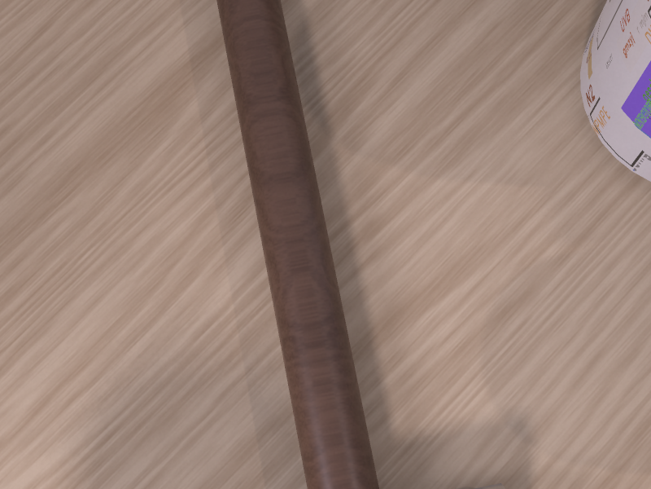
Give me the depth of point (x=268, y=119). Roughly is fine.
0.41 meters.
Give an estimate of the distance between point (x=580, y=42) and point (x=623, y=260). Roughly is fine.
0.09 meters.
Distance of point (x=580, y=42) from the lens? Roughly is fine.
0.44 meters.
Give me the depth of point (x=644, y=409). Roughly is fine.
0.40 meters.
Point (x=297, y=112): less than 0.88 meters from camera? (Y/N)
Y.
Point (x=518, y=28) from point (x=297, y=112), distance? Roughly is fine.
0.10 meters.
